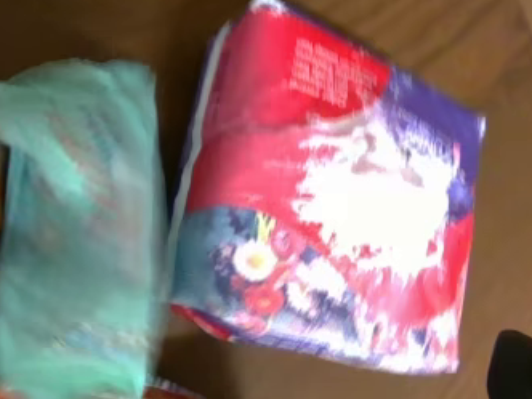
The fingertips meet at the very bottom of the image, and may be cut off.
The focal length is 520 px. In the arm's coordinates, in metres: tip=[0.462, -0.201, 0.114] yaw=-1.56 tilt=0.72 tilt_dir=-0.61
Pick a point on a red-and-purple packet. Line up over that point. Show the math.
Red-and-purple packet: pixel (321, 234)
Spot straight below the gripper: (100, 338)
Offset right in the image ≈ 0.075 m
Offset up in the image ≈ 0.034 m
Image right, in the arm's axes = (cos(yaw), sin(yaw)) = (cos(-1.56), sin(-1.56)) = (0.011, -1.000)
Image up, in the arm's axes = (-sin(yaw), cos(yaw)) = (1.000, 0.011)
Move = offset right · image right + offset up · image up = 0.075 · (0.011, -1.000) + 0.034 · (1.000, 0.011) = (0.035, -0.075) m
Goal = tip + move = (0.462, -0.201) + (0.035, -0.075) = (0.497, -0.276) m
Length of the move = √(0.035² + (-0.075)²) = 0.083 m
Lined up before moving (within 0.02 m)? 0.083 ≥ 0.02, so no
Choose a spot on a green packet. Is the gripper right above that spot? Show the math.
Green packet: pixel (64, 318)
Spot straight below the gripper: (100, 338)
Offset right in the image ≈ -0.010 m
Offset up in the image ≈ 0.006 m
Image right, in the arm's axes = (cos(yaw), sin(yaw)) = (cos(-1.56), sin(-1.56)) = (0.011, -1.000)
Image up, in the arm's axes = (-sin(yaw), cos(yaw)) = (1.000, 0.011)
Move = offset right · image right + offset up · image up = -0.010 · (0.011, -1.000) + 0.006 · (1.000, 0.011) = (0.006, 0.010) m
Goal = tip + move = (0.462, -0.201) + (0.006, 0.010) = (0.468, -0.191) m
Length of the move = √(0.006² + 0.010²) = 0.012 m
Lined up (within 0.02 m)? 0.012 < 0.02, so yes
